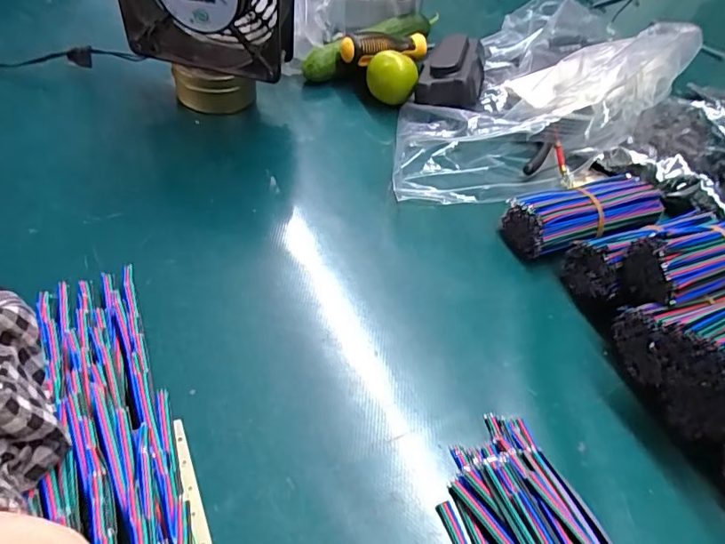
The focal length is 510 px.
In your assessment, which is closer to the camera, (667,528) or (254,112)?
(667,528)

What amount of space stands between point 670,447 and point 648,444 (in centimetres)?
1.3

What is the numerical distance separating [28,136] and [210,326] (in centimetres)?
22.4

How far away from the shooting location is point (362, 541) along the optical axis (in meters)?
0.22

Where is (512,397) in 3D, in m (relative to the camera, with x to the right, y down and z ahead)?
(0.081, 0.068, 0.277)

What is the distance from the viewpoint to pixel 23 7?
19.98 inches

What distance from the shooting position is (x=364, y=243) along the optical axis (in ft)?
1.12

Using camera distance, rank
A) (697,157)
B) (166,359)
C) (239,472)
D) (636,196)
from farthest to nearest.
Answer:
(697,157) → (636,196) → (166,359) → (239,472)

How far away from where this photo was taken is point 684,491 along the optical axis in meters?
0.26

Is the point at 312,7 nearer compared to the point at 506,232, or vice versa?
the point at 506,232

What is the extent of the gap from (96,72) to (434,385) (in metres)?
0.37

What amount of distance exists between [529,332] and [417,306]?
0.07m

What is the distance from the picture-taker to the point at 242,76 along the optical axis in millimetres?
397

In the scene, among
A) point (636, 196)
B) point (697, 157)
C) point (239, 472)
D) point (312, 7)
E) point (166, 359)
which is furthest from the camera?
point (312, 7)

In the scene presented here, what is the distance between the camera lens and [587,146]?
411 mm

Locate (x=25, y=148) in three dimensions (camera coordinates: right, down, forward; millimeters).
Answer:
(-240, -88, 366)

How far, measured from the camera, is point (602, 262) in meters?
0.31

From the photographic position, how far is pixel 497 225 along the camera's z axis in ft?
1.20

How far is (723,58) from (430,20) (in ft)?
1.08

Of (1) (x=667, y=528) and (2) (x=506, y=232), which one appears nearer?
(1) (x=667, y=528)

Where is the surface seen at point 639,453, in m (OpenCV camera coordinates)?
(0.143, 0.094, 0.265)

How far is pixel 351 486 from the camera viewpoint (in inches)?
9.38

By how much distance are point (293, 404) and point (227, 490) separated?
50 millimetres
